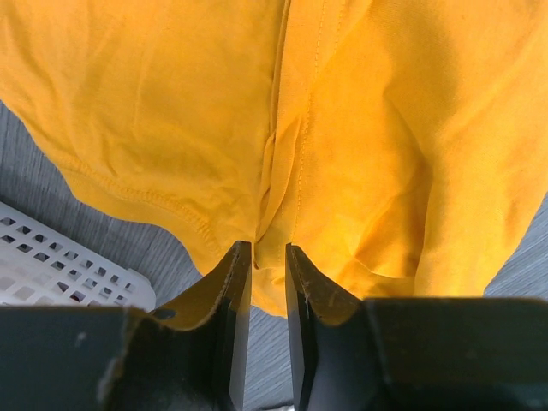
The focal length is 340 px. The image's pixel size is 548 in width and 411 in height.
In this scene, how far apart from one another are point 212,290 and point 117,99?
11.9cm

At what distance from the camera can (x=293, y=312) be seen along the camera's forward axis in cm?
10.2

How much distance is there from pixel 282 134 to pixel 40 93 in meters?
0.12

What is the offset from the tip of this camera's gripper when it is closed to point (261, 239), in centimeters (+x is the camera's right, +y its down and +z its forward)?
(-0.3, -0.3, 1.2)

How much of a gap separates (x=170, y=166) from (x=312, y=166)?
7.5 centimetres

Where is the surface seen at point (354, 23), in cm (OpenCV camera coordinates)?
(2.9, -6.6, 11.9)

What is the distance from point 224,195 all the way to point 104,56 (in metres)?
0.09

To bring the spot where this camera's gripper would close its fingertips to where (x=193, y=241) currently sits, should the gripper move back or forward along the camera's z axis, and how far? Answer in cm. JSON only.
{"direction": "forward", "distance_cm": 5.0}

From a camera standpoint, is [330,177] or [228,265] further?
[330,177]

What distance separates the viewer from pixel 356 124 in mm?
142

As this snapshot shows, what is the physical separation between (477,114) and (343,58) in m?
0.05

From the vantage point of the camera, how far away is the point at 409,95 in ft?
0.41

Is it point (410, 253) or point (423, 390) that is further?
point (410, 253)

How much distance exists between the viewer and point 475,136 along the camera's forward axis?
0.386 ft

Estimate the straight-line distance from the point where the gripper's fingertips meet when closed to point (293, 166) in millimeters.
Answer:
38

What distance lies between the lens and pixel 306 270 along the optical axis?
0.10 metres

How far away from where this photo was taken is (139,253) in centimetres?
23.2

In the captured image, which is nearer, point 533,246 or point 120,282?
point 533,246

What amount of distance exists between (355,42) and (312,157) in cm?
4.8

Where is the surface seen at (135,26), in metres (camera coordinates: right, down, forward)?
(-0.059, -0.077, 0.141)

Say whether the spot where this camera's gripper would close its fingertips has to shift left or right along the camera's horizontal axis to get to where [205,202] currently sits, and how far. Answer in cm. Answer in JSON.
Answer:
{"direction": "left", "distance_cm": 3.5}

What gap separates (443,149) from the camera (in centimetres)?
12.3

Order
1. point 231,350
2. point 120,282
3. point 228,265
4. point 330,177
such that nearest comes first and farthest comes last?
point 231,350, point 228,265, point 330,177, point 120,282

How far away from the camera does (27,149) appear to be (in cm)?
20.1

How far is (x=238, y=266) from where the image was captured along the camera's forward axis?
0.360ft

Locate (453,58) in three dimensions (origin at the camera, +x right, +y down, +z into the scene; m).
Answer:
(0.058, -0.048, 0.108)

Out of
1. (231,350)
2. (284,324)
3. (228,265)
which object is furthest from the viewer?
(284,324)
